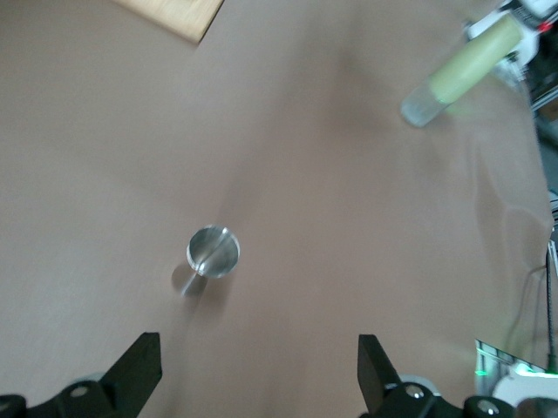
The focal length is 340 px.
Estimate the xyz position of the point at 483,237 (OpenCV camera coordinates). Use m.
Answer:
(0.400, 0.049, 0.666)

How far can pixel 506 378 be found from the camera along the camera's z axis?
527mm

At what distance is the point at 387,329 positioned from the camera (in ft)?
1.57

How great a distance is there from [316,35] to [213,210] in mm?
485

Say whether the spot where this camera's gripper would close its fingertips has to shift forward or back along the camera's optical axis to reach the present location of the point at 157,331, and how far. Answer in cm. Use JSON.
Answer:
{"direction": "forward", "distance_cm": 19.1}

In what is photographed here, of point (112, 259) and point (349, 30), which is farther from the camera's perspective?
point (349, 30)

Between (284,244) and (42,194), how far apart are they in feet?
0.95

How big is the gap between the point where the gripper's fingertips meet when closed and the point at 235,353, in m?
0.24

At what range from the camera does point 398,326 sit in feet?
1.60

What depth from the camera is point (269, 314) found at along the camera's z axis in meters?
0.41

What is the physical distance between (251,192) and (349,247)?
16.9 centimetres

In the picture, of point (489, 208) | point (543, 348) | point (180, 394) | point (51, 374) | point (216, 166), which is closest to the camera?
point (51, 374)

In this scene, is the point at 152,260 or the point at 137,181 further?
the point at 137,181

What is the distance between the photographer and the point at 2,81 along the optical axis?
1.287 ft

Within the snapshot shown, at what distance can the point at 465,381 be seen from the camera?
499 millimetres

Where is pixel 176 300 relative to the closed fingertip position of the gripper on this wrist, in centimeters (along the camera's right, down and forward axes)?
(-10.7, 3.6, 21.1)

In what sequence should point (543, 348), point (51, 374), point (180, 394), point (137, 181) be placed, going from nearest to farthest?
point (51, 374) < point (180, 394) < point (137, 181) < point (543, 348)

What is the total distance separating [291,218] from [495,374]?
410 millimetres

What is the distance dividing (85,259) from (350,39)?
2.306ft

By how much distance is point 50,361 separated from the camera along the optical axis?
1.007ft

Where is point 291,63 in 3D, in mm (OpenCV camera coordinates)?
(18, -283, 635)

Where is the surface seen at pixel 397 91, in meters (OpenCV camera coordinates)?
(0.257, -0.273, 0.752)

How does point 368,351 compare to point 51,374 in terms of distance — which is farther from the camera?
point 51,374

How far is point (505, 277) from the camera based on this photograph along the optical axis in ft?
2.11

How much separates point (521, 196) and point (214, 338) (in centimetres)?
79.3

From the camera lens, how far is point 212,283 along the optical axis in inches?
15.77

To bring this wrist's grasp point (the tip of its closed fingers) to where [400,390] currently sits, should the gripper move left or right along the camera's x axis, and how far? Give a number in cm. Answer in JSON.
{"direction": "right", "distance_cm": 4.7}
